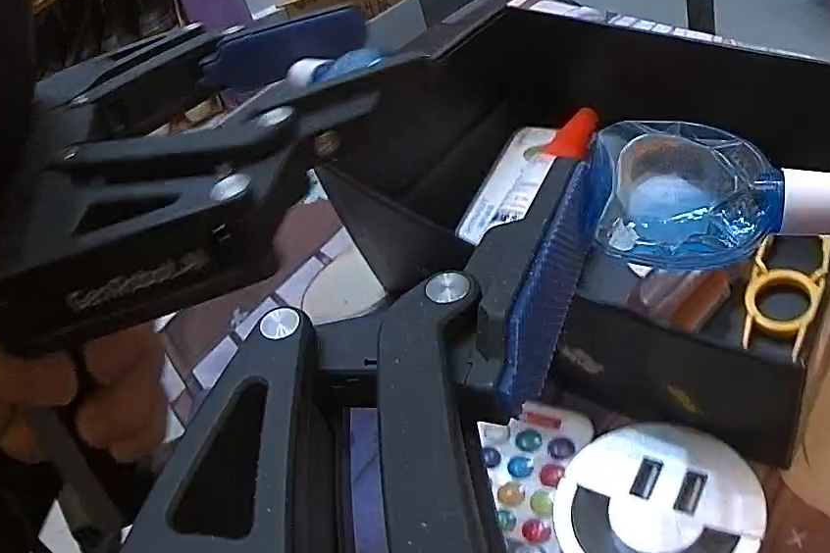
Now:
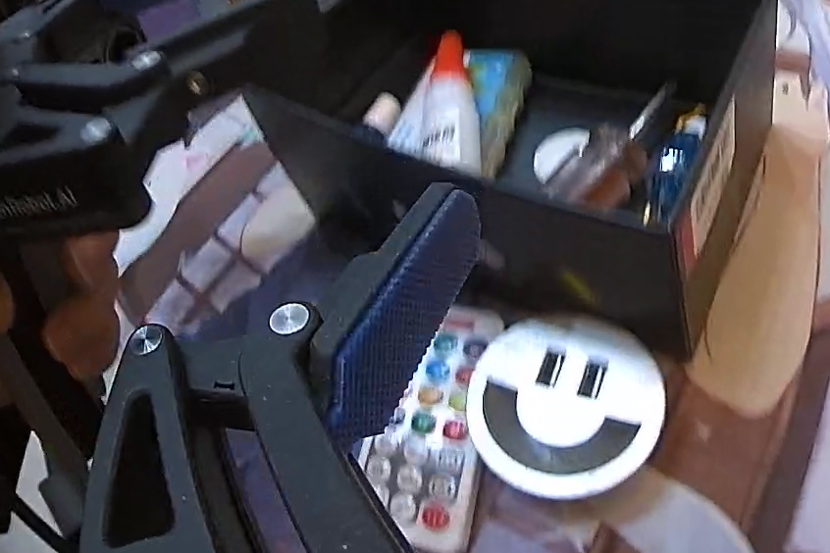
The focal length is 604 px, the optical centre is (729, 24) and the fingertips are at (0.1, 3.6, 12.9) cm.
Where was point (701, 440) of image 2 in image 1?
[794, 547]
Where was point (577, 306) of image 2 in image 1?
[676, 415]
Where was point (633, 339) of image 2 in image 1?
[732, 452]
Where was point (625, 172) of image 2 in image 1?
[725, 272]
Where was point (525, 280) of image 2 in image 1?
[620, 387]
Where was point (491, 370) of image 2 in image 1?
[581, 477]
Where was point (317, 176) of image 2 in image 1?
[387, 252]
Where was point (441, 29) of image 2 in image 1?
[526, 104]
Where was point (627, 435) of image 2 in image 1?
[724, 547]
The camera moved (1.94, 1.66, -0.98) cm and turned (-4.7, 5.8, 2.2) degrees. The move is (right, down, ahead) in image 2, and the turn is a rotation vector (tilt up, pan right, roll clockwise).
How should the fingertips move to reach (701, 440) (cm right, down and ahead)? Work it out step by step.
In image 1: (794, 547)
Lens distortion: too large to triangulate
Estimated depth: about 14.7 cm
Right of the camera: about -0.8 cm
Down from the camera: about 12.3 cm
From the fingertips = (right, down, depth) - fingertips = (-0.8, 12.3, 14.7) - (0.1, 3.6, 12.9) = (-0.9, 8.7, 1.8) cm
Between the fingers? no
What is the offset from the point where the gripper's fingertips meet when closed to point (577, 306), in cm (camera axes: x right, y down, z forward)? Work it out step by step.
In image 1: (676, 415)
Lens distortion: too large to triangulate
Estimated depth: about 16.4 cm
Right of the camera: about -4.6 cm
Down from the camera: about 8.5 cm
From the fingertips = (right, down, depth) - fingertips = (-4.6, 8.5, 16.4) - (0.1, 3.6, 12.9) = (-4.7, 4.9, 3.5) cm
Between the fingers? no
